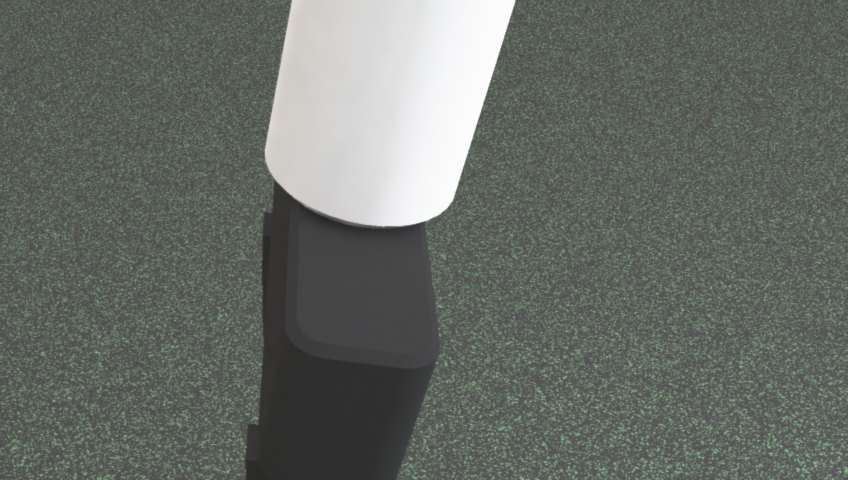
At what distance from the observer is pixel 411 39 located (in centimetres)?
19.7

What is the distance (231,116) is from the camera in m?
1.904

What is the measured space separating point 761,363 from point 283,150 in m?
0.959

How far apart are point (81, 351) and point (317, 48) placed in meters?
0.981

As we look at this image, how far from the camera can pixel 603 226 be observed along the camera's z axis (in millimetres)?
1433

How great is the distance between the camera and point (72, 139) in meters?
1.780

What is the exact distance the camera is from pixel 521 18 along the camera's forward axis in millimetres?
2708

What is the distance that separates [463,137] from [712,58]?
2213 mm

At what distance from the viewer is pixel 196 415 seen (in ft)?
3.288

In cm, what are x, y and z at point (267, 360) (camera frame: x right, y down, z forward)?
(-3.3, 2.5, 22.7)

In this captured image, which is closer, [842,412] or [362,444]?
[362,444]

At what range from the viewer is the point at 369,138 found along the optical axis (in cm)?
21.0

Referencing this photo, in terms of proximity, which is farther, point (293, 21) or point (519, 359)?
point (519, 359)

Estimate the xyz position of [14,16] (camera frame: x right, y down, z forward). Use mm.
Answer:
(-1033, -564, 2720)

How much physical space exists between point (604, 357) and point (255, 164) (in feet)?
2.470

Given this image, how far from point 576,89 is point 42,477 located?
140.7 cm

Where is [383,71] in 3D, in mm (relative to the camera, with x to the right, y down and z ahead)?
(-8, -31, 201)

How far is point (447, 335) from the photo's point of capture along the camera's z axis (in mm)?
1149

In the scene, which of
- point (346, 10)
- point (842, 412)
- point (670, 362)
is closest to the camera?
point (346, 10)

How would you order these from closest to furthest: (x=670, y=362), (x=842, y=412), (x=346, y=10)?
(x=346, y=10)
(x=842, y=412)
(x=670, y=362)

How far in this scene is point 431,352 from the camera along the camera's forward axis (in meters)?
0.201

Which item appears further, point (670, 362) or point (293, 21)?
point (670, 362)

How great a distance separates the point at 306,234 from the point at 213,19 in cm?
257.9
